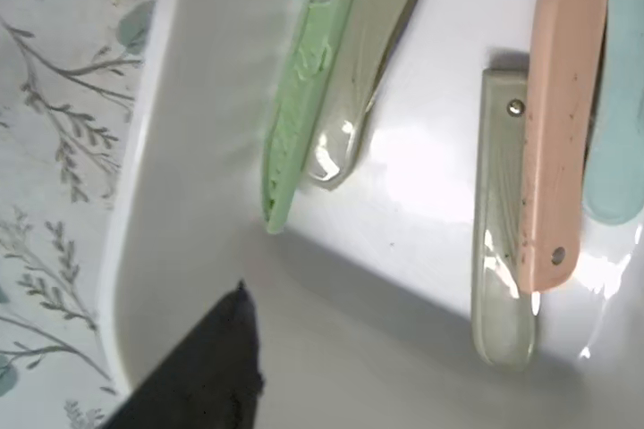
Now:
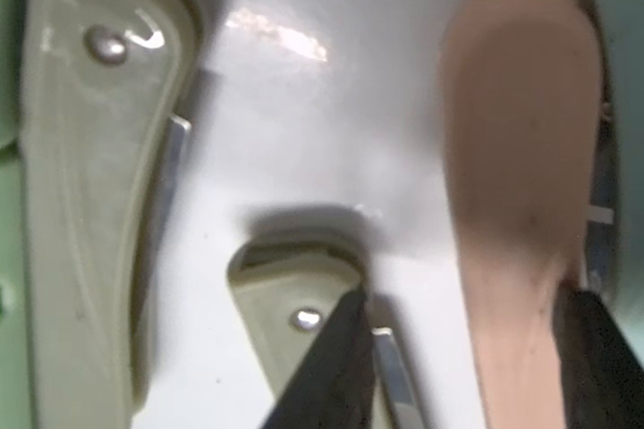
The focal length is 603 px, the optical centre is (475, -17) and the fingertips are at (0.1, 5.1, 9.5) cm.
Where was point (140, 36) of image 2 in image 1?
out of view
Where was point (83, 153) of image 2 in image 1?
out of view
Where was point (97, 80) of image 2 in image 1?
out of view
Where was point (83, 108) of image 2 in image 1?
out of view
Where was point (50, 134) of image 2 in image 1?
out of view
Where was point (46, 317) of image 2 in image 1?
[338, 75]
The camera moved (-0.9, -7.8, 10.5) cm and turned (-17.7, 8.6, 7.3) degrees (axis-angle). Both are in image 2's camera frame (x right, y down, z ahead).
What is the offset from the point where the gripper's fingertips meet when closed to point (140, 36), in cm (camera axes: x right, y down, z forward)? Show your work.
Same point in image 1: out of view, so can't triangulate
Depth by eye: about 8.1 cm
Right of the camera = (x - centre x) * depth / focal length = (140 - 475) * 8.1 / 603 = -4.5 cm
Down from the camera = (y - centre y) * depth / focal length = (36 - (-17)) * 8.1 / 603 = 0.7 cm
Offset = (right, down, depth) - fingertips = (-4.5, 0.7, 8.1) - (0.1, 5.1, 9.5) = (-4.6, -4.4, -1.4) cm
Between the fingers? no
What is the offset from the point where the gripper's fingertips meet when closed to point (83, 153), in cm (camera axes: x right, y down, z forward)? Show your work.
Same point in image 1: out of view, so can't triangulate
Depth by eye: about 8.7 cm
Right of the camera: about -5.7 cm
Down from the camera: about 2.3 cm
Offset = (right, down, depth) - fingertips = (-5.7, 2.3, 8.7) - (0.1, 5.1, 9.5) = (-5.8, -2.8, -0.8) cm
Between the fingers? no
